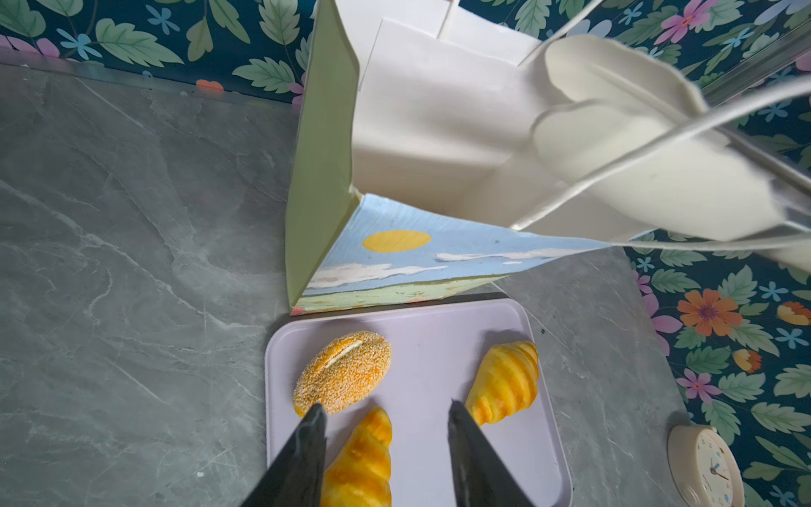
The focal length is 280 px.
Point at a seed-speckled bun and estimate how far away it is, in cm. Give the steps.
Position in the image: (350, 365)
Edges: (318, 354), (363, 398)
Size in the image = √((363 − 318)² + (398 − 354)²) = 63 px
Actual size ≈ 6.1 cm
Depth = focal length × actual size / size in the image = 280 × 6.1 / 63 = 27.1 cm
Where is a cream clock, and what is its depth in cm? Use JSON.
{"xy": [705, 470], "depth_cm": 46.8}
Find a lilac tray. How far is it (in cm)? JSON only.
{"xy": [440, 339], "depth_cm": 38.9}
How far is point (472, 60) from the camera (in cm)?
17.3
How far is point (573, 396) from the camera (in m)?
0.453
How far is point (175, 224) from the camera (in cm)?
31.0
